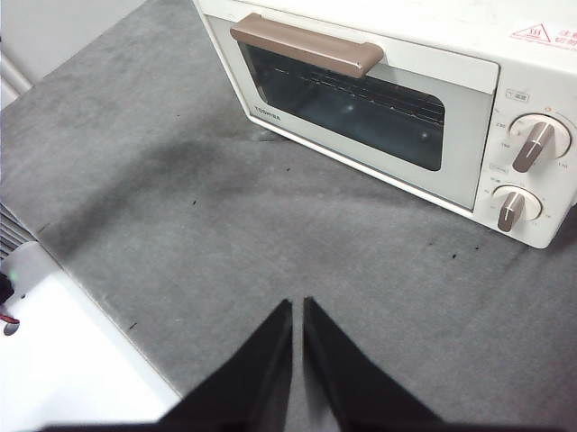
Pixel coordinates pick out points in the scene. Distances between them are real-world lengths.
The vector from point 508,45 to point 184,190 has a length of 39 centimetres.
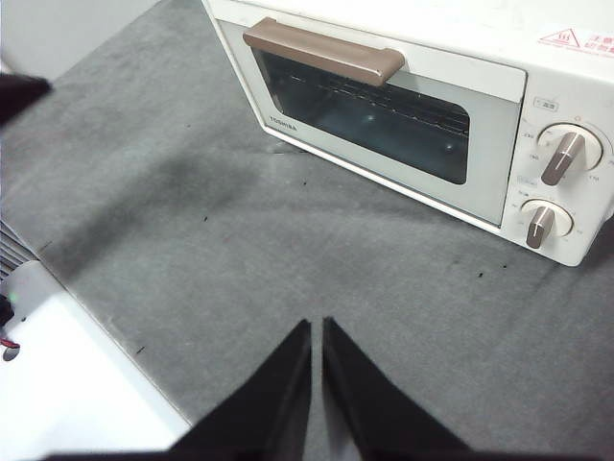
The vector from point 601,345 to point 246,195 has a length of 37 centimetres.
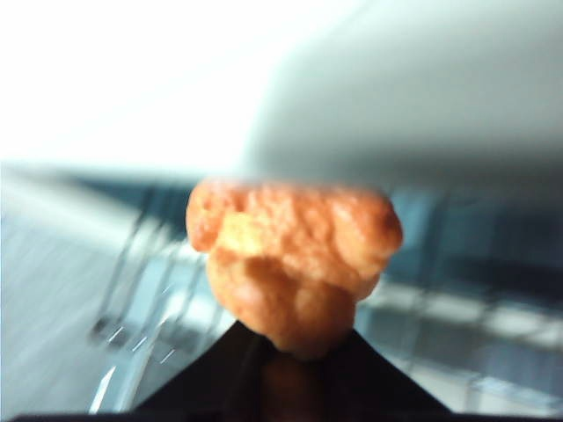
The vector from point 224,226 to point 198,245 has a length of 1 centimetre.
